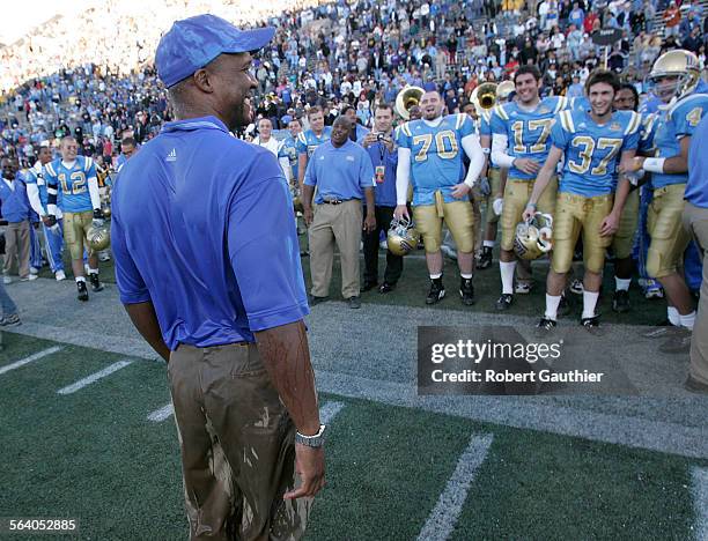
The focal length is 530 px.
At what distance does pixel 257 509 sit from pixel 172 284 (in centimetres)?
66

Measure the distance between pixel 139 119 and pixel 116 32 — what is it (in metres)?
27.7

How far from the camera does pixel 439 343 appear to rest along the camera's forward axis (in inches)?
171

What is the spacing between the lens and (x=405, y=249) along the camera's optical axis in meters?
5.29

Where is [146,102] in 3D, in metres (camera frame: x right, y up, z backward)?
(-10.26, 8.32, -26.00)

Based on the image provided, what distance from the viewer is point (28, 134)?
29766 millimetres

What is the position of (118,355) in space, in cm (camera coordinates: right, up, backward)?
(-209, -76, -468)

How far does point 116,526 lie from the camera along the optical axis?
2520 millimetres

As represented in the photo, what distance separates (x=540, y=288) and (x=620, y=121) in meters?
1.91

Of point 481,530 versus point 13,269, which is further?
point 13,269

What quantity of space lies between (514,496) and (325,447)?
103cm

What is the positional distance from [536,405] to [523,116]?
275 centimetres

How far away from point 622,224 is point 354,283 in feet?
8.51

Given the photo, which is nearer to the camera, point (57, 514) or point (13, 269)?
point (57, 514)

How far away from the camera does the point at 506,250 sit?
4.89 metres

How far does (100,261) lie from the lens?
8664mm

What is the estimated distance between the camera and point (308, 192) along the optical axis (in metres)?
5.76

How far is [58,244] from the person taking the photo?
809 cm

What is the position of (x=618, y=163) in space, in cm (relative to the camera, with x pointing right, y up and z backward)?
(207, 84, -412)

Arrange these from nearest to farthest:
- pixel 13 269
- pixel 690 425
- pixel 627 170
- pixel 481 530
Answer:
pixel 481 530 < pixel 690 425 < pixel 627 170 < pixel 13 269

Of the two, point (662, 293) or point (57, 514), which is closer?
point (57, 514)

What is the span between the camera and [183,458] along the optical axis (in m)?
1.54

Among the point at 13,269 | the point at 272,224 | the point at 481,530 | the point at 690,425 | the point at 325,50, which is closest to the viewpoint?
the point at 272,224
